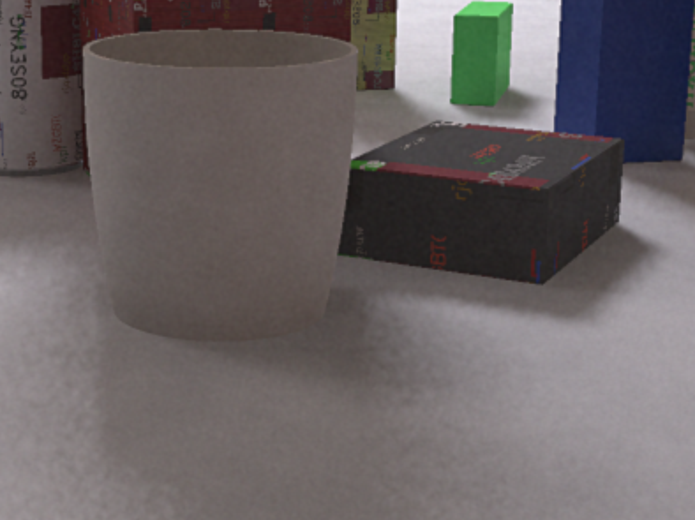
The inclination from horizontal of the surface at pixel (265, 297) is 81°.
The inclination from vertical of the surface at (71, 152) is 0°.
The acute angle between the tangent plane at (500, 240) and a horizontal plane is 90°.
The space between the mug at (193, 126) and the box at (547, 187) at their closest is 38 millimetres.
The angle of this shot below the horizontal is 16°.
